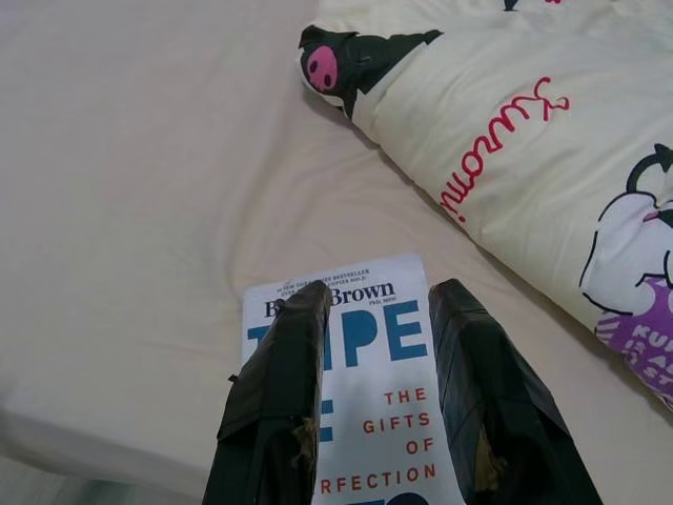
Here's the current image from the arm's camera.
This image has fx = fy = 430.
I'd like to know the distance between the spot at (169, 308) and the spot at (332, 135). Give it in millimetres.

about 235 mm

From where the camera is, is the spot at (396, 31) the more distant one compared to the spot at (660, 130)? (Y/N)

Y

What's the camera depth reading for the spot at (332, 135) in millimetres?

about 442 mm

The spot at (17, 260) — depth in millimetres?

about 364 mm

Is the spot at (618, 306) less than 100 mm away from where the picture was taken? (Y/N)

N

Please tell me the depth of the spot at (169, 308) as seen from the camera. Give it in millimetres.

about 338 mm

